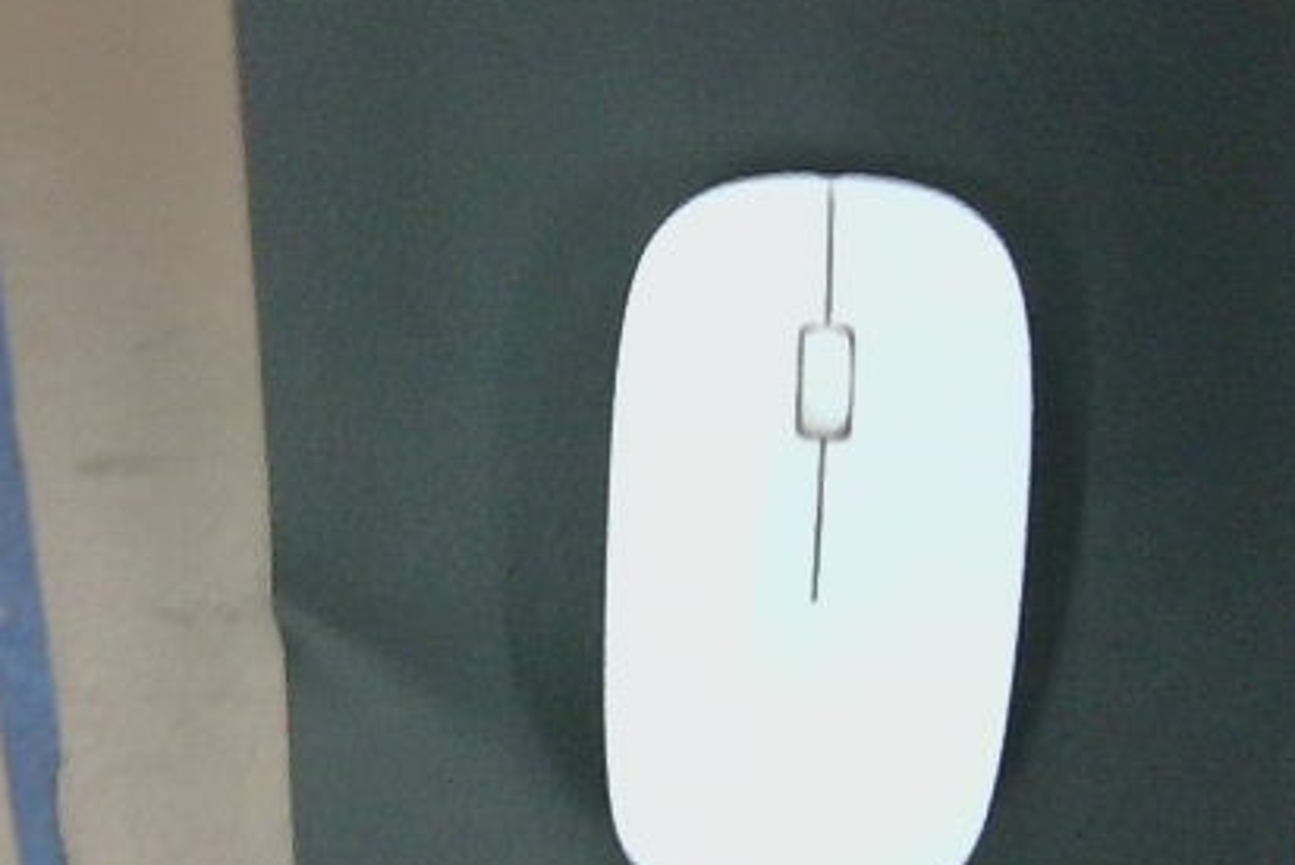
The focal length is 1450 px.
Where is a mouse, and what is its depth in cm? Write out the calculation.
Pixel: (818, 485)
Edge pixels: (609, 536), (1023, 551)
Size in pixels = sqrt((1023 - 609)**2 + (551 - 536)**2) = 414 px
True size ~ 5.8 cm
Distance = focal length * true size / size in pixels = 1450 * 5.8 / 414 = 20.3 cm
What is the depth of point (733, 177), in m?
0.211
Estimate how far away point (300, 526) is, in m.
0.227
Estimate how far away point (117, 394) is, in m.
0.223
